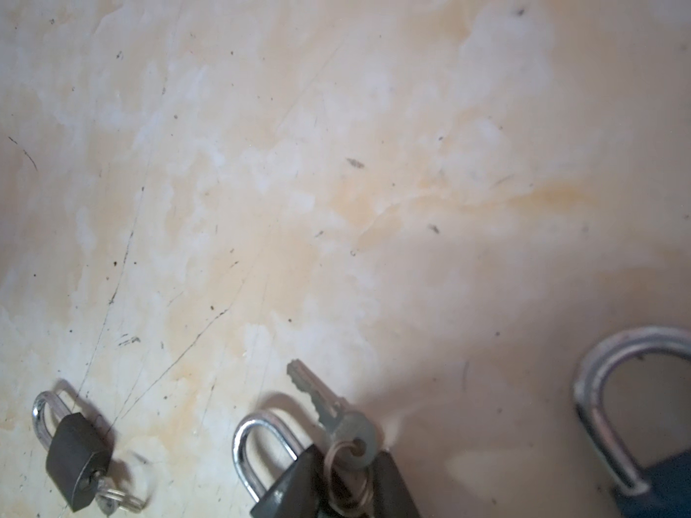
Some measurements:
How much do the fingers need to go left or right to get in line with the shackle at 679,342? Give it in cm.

Should be 7.6 centimeters to the right.

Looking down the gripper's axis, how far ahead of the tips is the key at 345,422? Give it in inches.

0.5 inches or so.

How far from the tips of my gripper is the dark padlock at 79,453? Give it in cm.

About 13.2 centimeters straight-line.

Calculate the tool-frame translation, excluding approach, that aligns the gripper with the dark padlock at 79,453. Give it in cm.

It's 11.7 centimeters to the left and 4.3 centimeters down in the gripper's frame.

